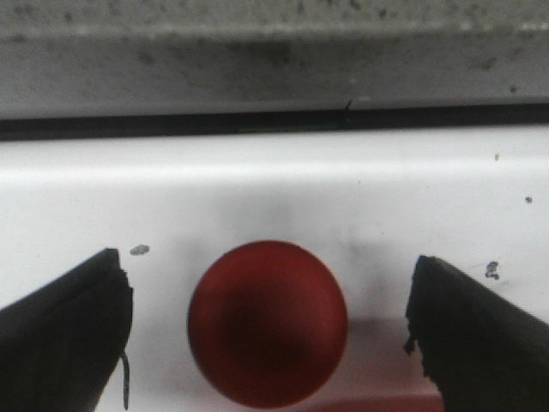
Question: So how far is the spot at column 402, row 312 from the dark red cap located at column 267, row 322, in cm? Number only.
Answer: 8.7

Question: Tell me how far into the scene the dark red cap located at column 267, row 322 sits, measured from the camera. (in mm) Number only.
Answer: 110

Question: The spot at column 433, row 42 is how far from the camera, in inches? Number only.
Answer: 4.3

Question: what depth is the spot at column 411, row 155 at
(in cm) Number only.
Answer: 19.3

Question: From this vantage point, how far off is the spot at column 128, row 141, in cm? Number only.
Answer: 19.1

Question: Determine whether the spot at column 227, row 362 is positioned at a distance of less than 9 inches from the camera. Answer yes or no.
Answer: Yes.

